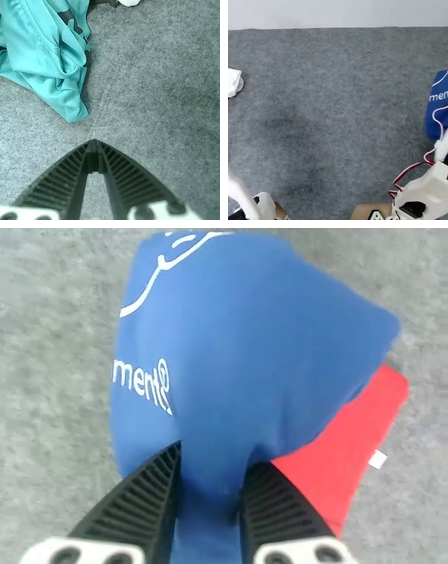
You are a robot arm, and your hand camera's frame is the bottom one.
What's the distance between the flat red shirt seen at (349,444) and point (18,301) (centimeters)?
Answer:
~28.9 cm
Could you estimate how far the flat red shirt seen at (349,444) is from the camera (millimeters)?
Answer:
~269 mm
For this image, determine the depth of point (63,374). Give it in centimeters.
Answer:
~25.2 cm
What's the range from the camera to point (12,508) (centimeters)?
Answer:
~25.4 cm
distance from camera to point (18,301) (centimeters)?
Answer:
~24.3 cm
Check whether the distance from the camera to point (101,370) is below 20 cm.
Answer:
No
